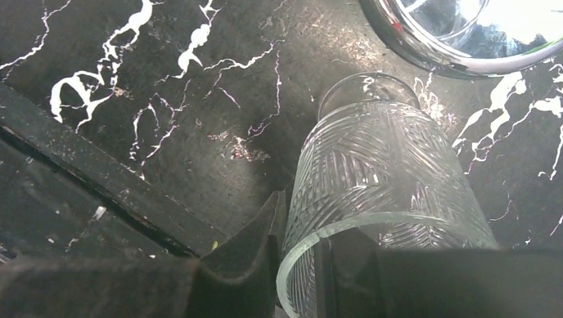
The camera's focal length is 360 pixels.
Under 0.1 m from the camera, point 305,21?
no
What's the camera's distance to point 387,44 (m)? Reply in plain English.
Its depth is about 0.201 m.
Which is at a greater distance from the camera, point 319,192 or point 199,178? Reply in plain English.
I'd go with point 199,178.
Checking: how far is point 385,214 from my camera right now (m)? Reply in plain English.
The depth is 0.098 m.
How far from the camera would you say point 110,221 is (m)? Reply in plain English.
0.232 m from the camera.
